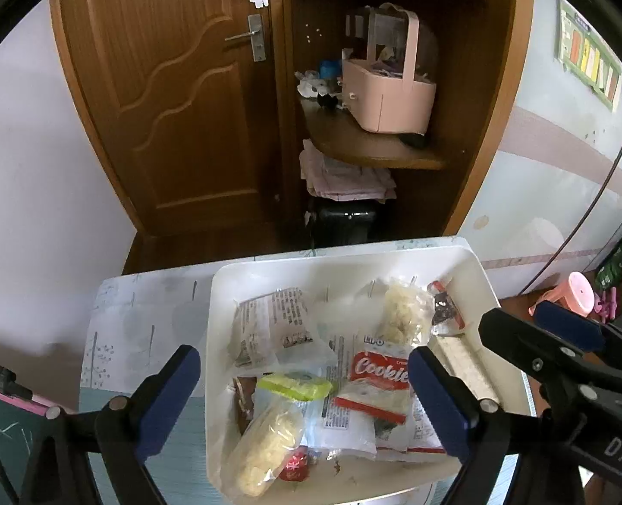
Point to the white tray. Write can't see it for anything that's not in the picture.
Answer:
[397, 259]
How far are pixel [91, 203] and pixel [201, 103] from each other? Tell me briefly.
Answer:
64.2 cm
